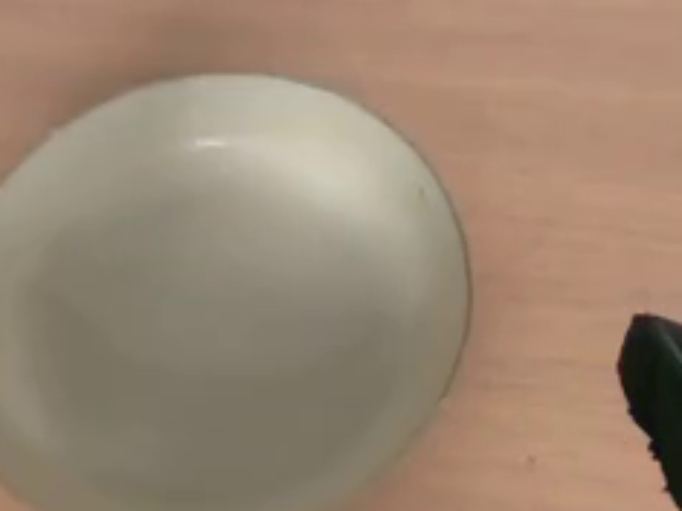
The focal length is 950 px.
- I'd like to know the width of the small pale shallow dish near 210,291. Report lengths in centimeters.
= 14.3
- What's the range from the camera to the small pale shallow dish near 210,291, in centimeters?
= 28.2
